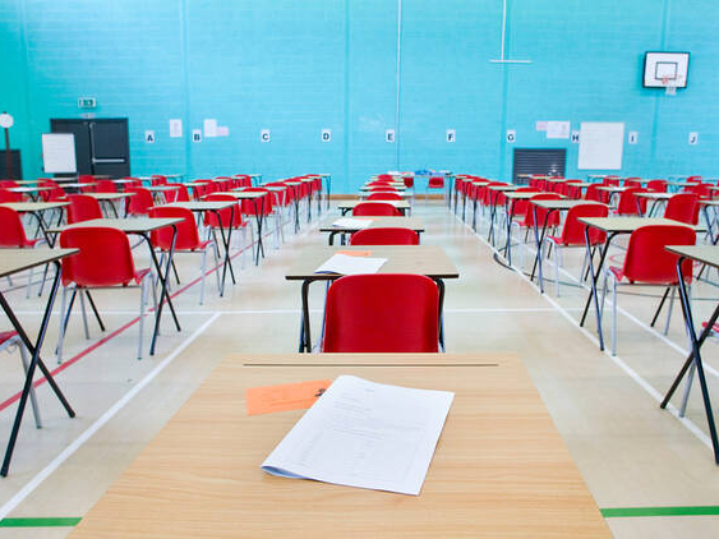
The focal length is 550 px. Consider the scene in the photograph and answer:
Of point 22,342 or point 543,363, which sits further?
point 543,363

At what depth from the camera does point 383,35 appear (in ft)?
45.5

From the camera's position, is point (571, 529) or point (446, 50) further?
point (446, 50)

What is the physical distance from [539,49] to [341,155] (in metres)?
5.60

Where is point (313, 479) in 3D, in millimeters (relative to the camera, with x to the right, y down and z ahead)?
(-64, 290, 755)

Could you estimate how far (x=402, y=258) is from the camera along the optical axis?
8.49ft

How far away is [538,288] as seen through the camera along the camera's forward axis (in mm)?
5380

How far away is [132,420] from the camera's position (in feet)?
8.69

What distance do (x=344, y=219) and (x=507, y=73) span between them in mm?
11602

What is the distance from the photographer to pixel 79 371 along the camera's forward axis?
129 inches

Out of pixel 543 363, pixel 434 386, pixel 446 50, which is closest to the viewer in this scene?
pixel 434 386

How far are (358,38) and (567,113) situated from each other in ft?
18.6

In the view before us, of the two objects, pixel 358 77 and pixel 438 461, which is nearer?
pixel 438 461

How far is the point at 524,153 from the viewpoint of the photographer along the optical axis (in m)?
14.5

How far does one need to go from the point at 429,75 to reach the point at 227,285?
34.2ft

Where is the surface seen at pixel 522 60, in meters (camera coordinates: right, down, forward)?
(4.08, -5.23, 13.98)

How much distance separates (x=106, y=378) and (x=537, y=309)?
333cm

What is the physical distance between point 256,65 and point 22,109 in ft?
20.7

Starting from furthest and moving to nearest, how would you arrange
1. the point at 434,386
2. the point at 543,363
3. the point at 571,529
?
1. the point at 543,363
2. the point at 434,386
3. the point at 571,529

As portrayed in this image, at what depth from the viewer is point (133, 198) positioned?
8.22m

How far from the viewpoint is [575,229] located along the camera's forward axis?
508cm

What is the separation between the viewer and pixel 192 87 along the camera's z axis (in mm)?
13954

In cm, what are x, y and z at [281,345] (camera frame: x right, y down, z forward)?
(-54, 52, 374)
